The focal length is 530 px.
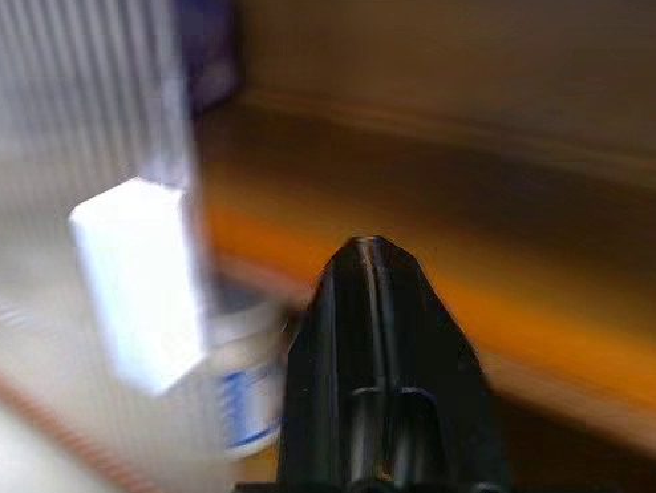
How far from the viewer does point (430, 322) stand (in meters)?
0.080

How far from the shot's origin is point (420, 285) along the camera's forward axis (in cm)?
8.7

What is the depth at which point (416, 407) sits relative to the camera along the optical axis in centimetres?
7.1

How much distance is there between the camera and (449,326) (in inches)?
3.14

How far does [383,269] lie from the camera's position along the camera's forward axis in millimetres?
91

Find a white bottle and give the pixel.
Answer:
(241, 372)

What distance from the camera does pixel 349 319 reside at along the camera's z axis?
0.081m

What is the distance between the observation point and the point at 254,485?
0.061 metres

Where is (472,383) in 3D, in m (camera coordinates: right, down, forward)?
(0.019, 0.018, 0.071)

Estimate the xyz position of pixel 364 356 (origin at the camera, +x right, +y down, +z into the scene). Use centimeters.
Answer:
(0.5, 1.5, 7.5)

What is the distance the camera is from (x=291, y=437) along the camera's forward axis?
0.069 m
